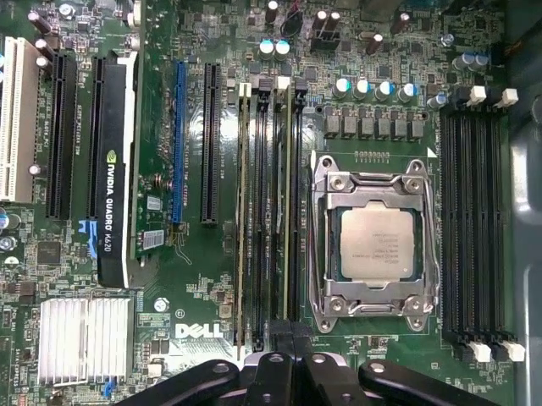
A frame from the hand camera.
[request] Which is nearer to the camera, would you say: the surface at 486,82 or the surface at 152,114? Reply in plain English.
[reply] In this photo, of the surface at 486,82 and the surface at 152,114, the one closer to the camera is the surface at 152,114.
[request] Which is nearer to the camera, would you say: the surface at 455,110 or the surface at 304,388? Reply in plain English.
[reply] In this photo, of the surface at 455,110 and the surface at 304,388, the one closer to the camera is the surface at 304,388.
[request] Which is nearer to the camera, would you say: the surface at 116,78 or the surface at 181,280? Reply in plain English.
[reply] In this photo, of the surface at 116,78 and the surface at 181,280, the one closer to the camera is the surface at 116,78.
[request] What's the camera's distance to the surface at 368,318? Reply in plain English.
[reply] The picture puts the surface at 368,318 at a depth of 19.7 centimeters.
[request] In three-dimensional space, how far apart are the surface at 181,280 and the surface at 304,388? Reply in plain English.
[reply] distance from the surface at 181,280 to the surface at 304,388 is roughly 9.9 centimeters
